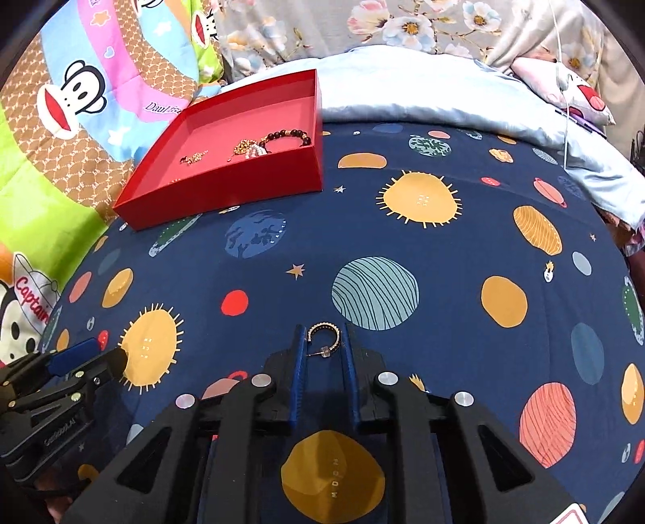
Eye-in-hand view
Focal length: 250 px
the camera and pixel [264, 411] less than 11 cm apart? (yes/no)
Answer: yes
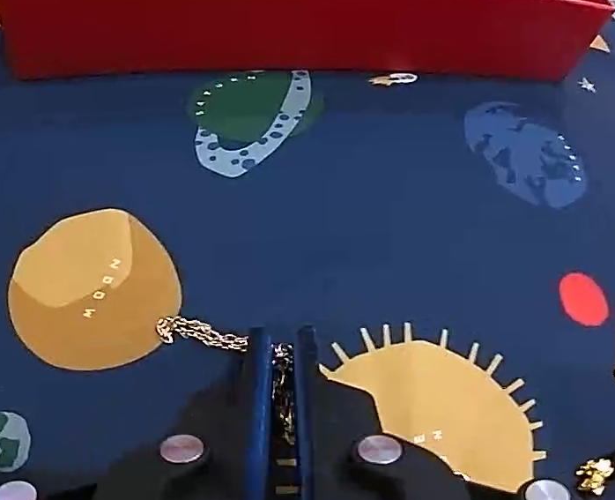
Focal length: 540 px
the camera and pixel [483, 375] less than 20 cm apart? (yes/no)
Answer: yes
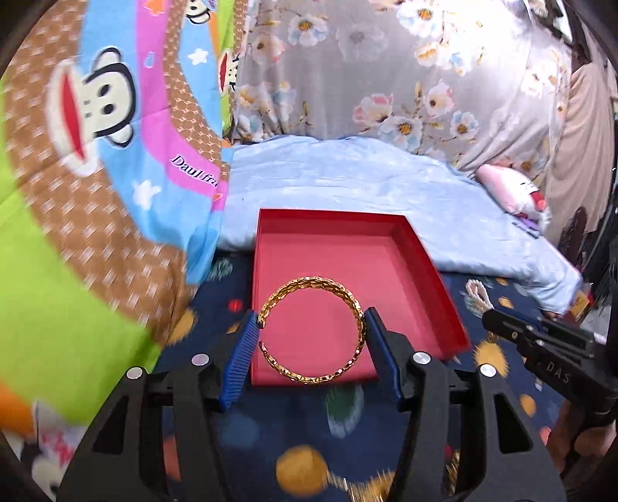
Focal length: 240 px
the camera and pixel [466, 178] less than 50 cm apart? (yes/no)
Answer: no
